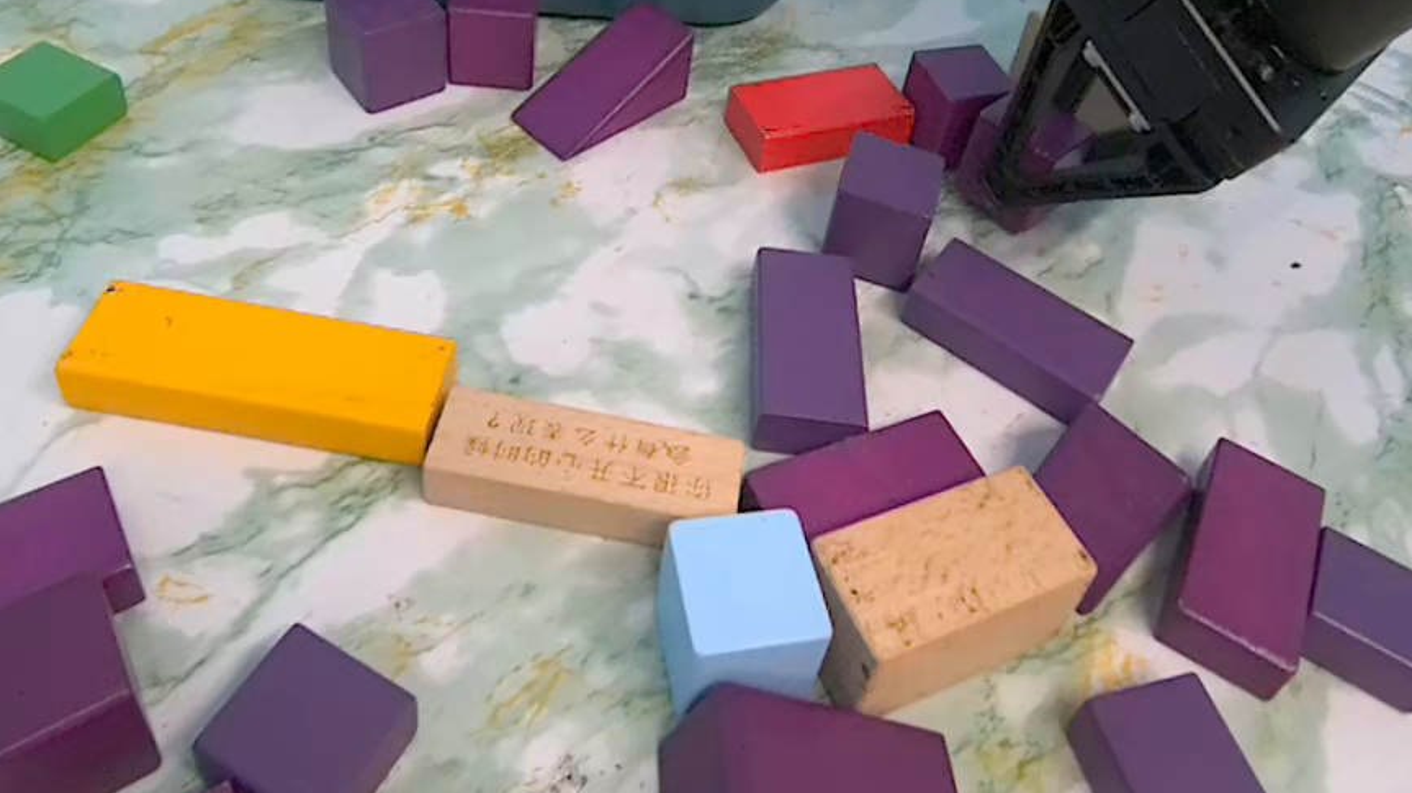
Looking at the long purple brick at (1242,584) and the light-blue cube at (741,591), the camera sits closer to the light-blue cube.
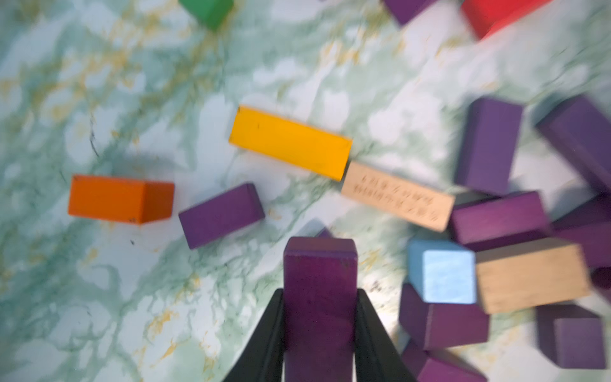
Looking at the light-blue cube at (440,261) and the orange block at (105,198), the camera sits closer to the light-blue cube.
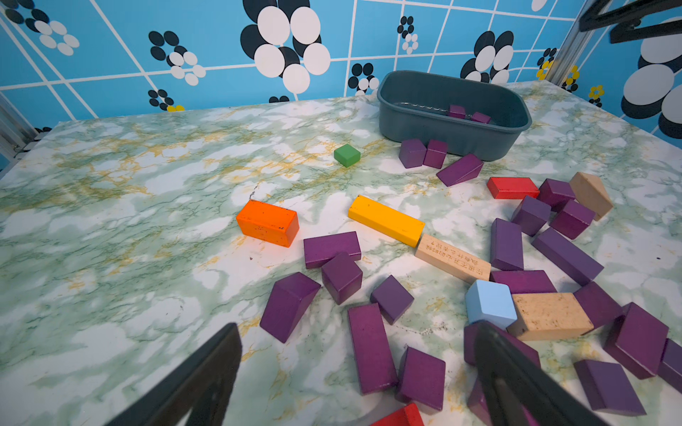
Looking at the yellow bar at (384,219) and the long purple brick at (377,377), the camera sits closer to the long purple brick.
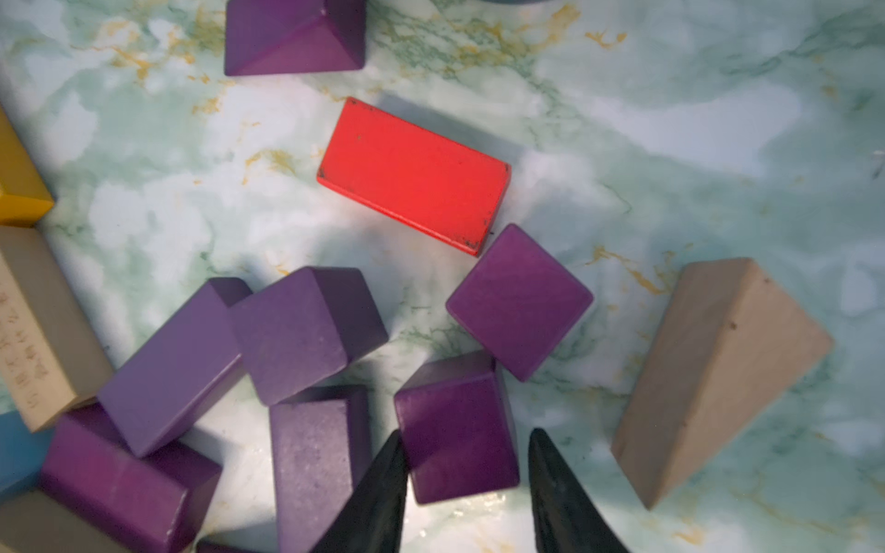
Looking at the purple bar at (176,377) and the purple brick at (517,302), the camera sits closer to the purple brick.
